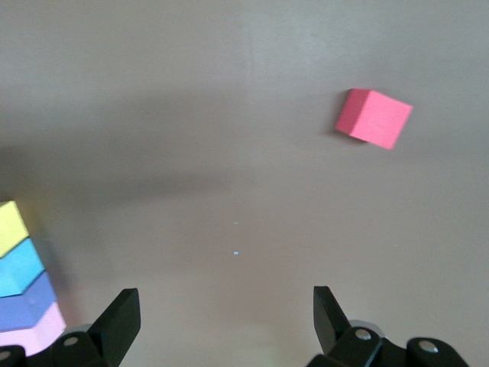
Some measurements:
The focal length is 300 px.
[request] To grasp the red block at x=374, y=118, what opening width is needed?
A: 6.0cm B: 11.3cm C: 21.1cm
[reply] A
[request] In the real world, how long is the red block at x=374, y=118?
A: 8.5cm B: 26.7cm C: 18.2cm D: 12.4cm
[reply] A
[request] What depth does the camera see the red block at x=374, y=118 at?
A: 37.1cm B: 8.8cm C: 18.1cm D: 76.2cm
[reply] A
